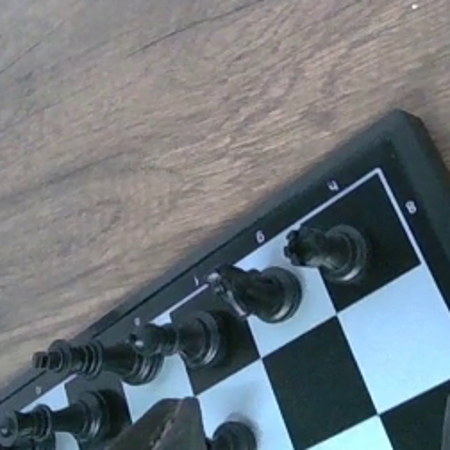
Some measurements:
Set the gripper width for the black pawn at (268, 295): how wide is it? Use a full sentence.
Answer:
The physical width of the black pawn at (268, 295) comes out to 1.3 centimeters.
